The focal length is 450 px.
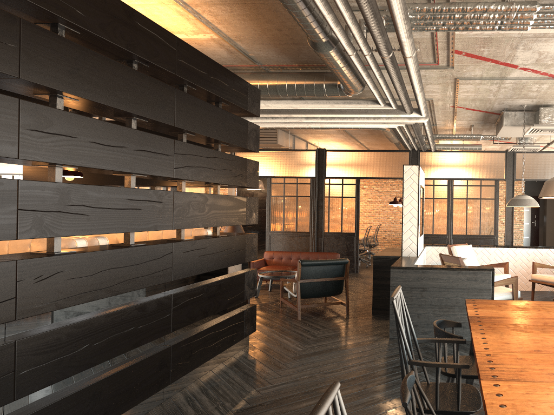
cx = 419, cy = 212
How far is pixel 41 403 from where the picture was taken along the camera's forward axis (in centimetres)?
235

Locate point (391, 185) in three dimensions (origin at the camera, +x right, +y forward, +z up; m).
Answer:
(-0.89, 14.17, 0.83)

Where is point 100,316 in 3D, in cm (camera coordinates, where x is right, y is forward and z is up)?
(-190, 268, -62)

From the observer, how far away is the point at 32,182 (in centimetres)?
222

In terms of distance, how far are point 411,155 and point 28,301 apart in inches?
296

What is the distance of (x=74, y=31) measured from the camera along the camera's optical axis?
2.54m

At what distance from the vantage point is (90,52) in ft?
8.42

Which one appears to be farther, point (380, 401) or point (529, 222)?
point (529, 222)

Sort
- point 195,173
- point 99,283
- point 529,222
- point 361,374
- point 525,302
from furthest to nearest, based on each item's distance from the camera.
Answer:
1. point 529,222
2. point 361,374
3. point 195,173
4. point 525,302
5. point 99,283

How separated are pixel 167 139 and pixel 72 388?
170cm

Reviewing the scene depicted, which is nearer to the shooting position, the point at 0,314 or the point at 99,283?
the point at 0,314

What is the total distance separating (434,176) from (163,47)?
21.3ft

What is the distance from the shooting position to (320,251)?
9462mm

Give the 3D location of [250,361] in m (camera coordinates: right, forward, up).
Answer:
(-1.61, 4.29, -1.43)

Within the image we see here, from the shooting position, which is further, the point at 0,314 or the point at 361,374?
the point at 361,374

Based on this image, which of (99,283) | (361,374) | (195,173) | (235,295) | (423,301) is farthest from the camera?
(423,301)

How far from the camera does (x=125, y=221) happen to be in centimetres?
287

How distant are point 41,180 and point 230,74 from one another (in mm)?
2455

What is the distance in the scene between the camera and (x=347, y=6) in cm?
282

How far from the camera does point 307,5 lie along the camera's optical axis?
119 inches

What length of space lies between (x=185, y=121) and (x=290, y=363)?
2.35 meters

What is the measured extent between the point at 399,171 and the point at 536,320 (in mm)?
6808

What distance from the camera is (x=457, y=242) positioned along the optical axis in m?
10.3
